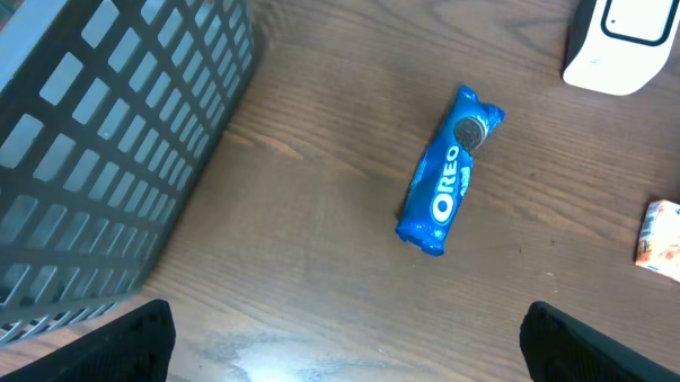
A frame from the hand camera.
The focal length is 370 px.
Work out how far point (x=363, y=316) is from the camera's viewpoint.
Approx. 377 mm.
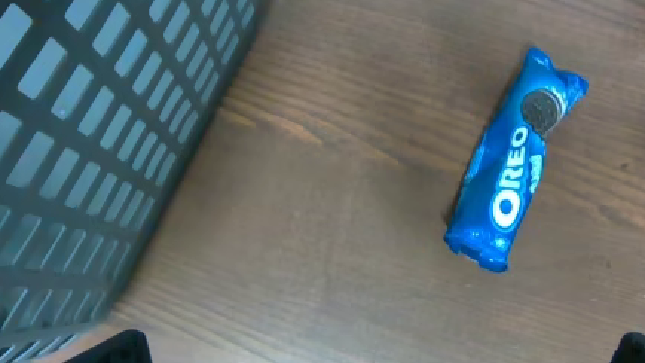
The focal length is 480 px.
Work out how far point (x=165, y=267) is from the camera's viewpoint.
Approx. 412 mm.
